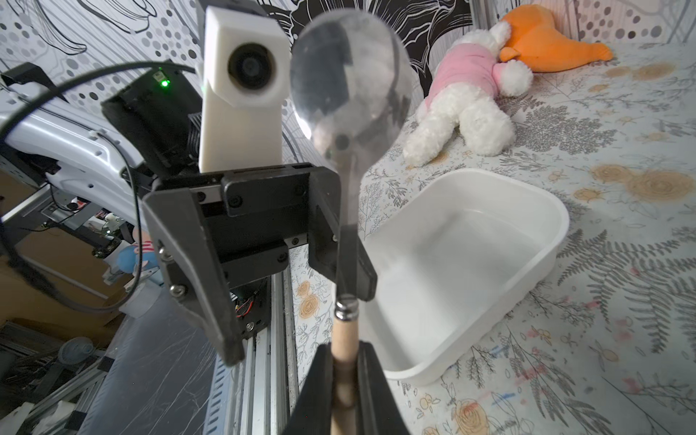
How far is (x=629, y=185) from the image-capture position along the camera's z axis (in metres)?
0.270

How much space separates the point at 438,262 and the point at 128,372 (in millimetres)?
697

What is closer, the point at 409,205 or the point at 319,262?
the point at 319,262

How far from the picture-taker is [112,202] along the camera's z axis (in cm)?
34.0

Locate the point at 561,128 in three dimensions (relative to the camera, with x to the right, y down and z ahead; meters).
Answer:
(0.328, -0.126, 0.368)

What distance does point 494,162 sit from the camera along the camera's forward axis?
0.394m

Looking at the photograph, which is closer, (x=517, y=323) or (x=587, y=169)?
(x=517, y=323)

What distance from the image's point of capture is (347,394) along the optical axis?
80mm

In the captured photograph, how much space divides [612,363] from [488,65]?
445 mm

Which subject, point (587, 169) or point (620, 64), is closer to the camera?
point (587, 169)

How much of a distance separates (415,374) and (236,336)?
169 mm

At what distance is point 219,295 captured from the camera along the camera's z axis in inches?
3.62

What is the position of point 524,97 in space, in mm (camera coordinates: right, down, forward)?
(337, -209, 456)

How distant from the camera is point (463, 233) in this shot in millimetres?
335

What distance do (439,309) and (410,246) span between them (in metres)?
0.096

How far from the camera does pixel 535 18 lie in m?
0.463

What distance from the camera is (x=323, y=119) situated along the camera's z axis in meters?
0.080
